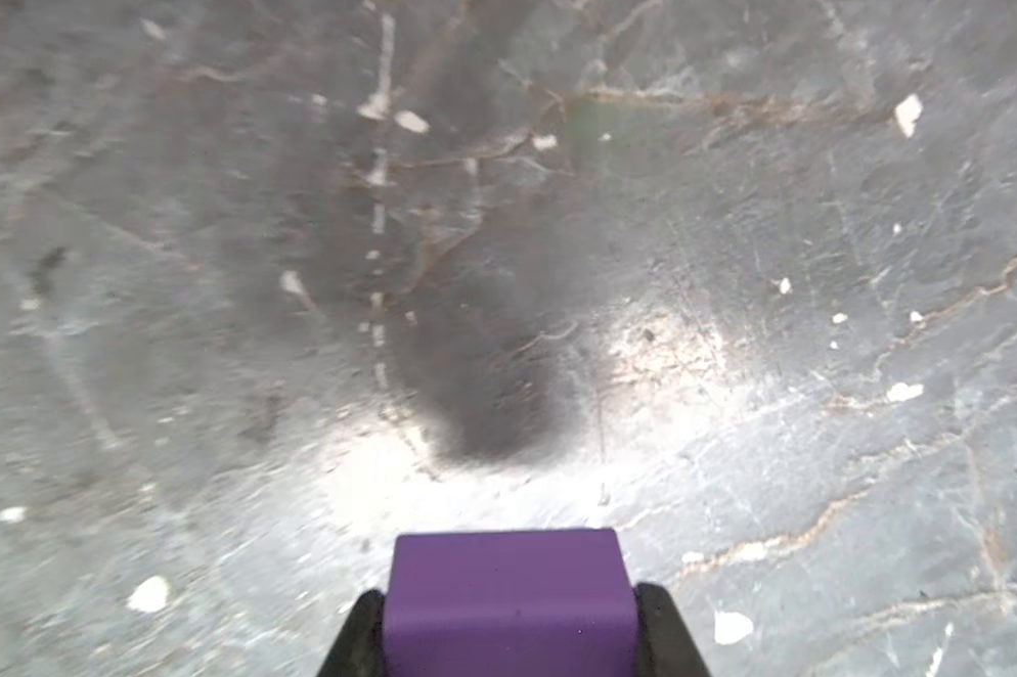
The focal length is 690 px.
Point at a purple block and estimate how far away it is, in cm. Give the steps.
Location: (512, 613)
Endpoints: (387, 671), (633, 662)
Span in pixels = √((633 − 387)² + (671 − 662)²) = 246 px
Actual span ≈ 2.9 cm
Distance = focal length × actual span / span in pixels = 690 × 2.9 / 246 = 8.1 cm
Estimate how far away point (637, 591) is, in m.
0.09
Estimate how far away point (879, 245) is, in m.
0.12
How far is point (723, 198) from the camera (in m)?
0.11
